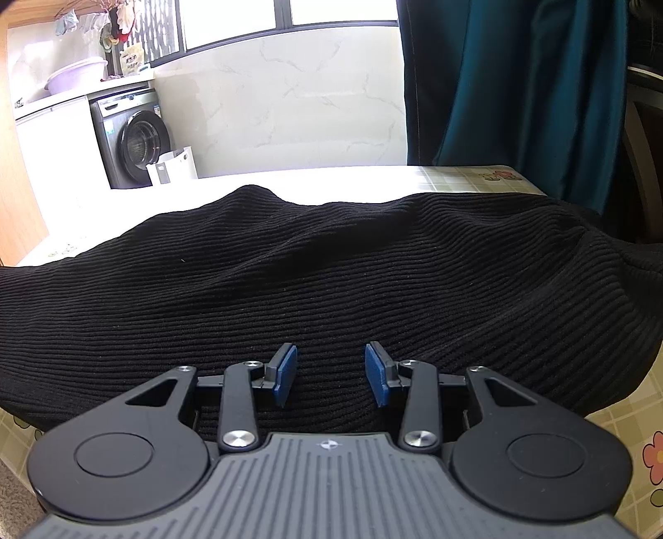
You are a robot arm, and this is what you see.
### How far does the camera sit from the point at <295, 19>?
140.0cm

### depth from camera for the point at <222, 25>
139.6cm

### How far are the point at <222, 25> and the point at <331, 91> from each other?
88.8cm

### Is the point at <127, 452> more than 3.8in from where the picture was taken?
Nope

